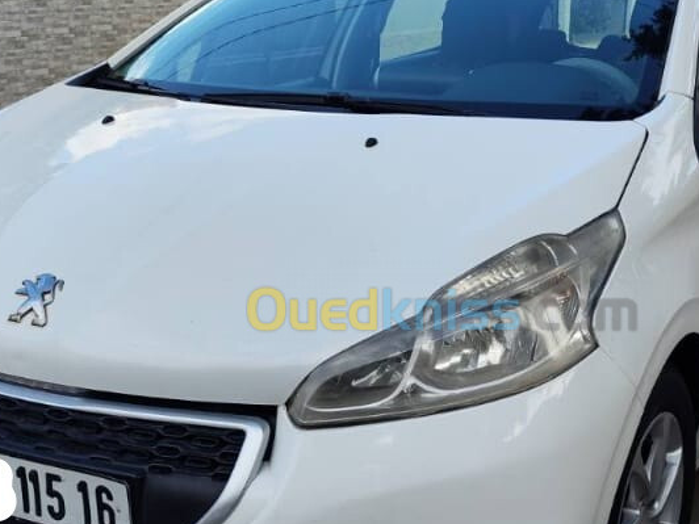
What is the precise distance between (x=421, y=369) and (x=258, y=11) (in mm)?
1833

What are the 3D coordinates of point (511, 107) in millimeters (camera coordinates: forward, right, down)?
(2822, 381, -362)

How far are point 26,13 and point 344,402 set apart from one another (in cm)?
893

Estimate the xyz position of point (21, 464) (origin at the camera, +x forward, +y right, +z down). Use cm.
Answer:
(216, -57, 36)

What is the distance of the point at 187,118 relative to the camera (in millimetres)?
2913

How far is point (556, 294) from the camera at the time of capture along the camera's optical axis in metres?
2.20

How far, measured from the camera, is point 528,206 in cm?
229

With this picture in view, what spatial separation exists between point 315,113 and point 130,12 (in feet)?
29.0

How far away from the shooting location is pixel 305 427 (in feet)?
6.59

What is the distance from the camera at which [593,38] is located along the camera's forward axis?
3082 millimetres

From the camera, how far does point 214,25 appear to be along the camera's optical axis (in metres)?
3.59

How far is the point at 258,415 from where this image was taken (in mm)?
2037

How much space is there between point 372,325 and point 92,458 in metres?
0.53

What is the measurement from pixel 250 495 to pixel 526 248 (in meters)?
0.68

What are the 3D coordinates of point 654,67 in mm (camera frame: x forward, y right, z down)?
(2923, 747, -474)

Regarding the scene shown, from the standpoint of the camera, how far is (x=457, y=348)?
209 centimetres

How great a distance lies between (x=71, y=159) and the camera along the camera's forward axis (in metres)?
2.74

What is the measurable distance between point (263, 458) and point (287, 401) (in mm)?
103
